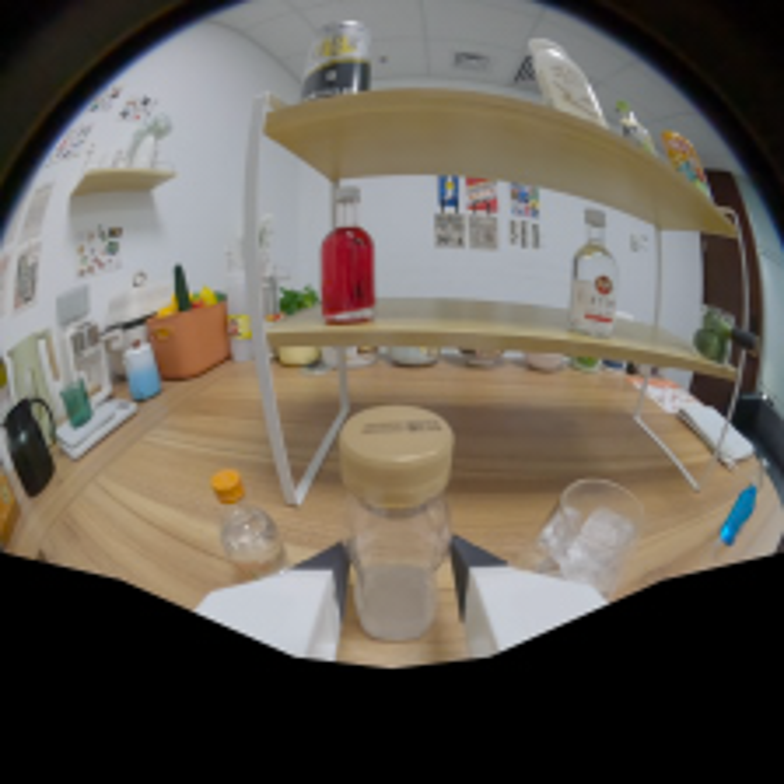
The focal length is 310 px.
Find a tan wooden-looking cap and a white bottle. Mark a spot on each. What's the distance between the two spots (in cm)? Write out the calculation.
Tan wooden-looking cap: pixel (390, 456), depth ≈ 8.8 cm
White bottle: pixel (239, 309), depth ≈ 62.6 cm
Difference across the image ≈ 41.1 cm
Depth difference = 62.6 − 8.8 = 53.8 cm
Distance = √(difference across the image² + depth difference²) = √(41.1² + 53.8²) = 67.7 cm
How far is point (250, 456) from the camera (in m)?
0.329
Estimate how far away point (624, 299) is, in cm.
171.1
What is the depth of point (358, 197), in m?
0.180
